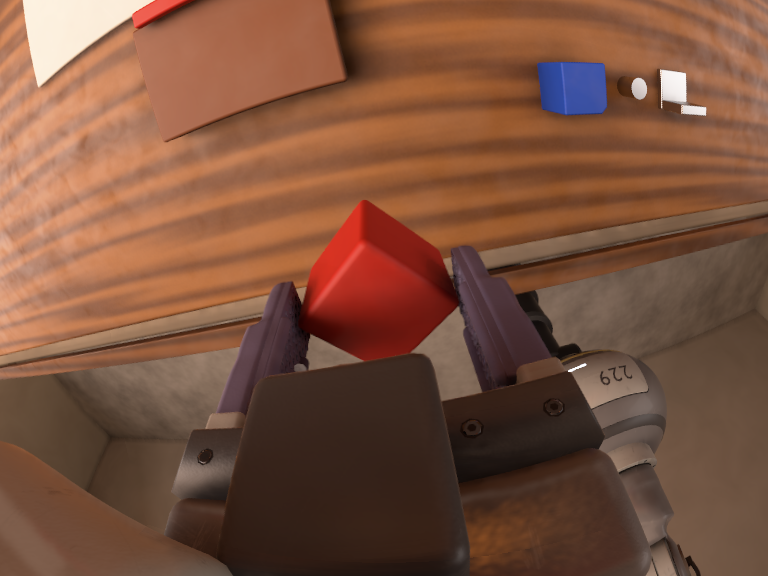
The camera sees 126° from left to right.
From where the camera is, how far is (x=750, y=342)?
1.646 meters

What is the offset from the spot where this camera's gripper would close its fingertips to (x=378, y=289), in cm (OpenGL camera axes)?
(0.1, 0.0, 2.5)

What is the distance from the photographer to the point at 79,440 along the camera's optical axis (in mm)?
1893

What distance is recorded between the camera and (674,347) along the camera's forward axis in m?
1.921

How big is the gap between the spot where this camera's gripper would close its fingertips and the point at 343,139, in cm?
21.3

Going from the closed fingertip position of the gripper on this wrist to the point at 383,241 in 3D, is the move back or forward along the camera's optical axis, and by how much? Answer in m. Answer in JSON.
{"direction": "back", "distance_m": 0.025}

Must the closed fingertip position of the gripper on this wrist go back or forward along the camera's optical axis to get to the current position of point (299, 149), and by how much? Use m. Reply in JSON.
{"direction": "forward", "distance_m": 0.157}

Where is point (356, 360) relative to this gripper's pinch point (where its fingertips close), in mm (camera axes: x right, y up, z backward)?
(-138, -373, -1615)

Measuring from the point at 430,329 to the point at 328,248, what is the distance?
2.49 inches

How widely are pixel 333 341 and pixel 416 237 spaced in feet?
0.209

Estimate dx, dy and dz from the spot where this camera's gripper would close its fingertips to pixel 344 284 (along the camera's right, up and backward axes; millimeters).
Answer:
(-12, 2, 27)

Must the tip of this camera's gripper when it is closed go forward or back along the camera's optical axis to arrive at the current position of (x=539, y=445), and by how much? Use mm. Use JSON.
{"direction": "back", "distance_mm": 101}

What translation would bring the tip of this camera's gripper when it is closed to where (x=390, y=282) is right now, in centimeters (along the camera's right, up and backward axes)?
(0.6, 0.3, 2.6)

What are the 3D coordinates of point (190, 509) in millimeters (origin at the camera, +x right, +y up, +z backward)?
(-41, -47, -56)

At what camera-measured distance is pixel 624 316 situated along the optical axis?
5.698 feet

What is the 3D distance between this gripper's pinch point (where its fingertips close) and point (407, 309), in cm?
2.4

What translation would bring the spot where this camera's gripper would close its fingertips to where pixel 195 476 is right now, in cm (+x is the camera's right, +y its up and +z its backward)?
(-4.0, -4.2, 9.4)

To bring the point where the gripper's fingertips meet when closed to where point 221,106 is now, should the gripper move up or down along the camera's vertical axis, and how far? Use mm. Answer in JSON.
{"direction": "up", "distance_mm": 158}

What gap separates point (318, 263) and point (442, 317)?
67mm

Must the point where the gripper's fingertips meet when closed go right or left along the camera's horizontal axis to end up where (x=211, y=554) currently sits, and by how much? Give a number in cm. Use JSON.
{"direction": "left", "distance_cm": 2.9}
